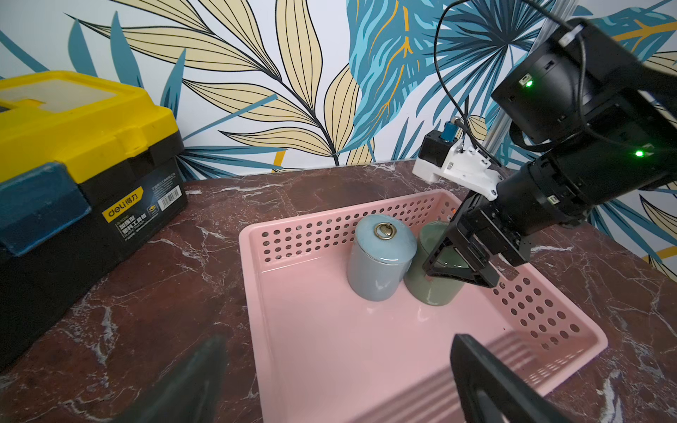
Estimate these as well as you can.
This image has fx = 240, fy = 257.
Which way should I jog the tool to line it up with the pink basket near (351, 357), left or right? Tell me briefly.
My answer: right.

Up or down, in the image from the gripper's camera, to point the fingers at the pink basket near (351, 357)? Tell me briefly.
Down in the wrist-cam view.

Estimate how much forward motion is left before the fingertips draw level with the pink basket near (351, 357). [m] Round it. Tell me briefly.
Something like 0.11 meters.

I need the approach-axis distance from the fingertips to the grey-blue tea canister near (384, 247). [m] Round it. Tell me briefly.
0.17 meters along the approach axis.

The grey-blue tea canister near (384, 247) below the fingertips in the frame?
No.

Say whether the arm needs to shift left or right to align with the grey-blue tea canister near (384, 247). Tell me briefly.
For the grey-blue tea canister near (384, 247), it's right.

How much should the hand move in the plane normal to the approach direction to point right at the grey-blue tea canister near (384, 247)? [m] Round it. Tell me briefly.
It's 0.06 meters to the right and 0.08 meters down.

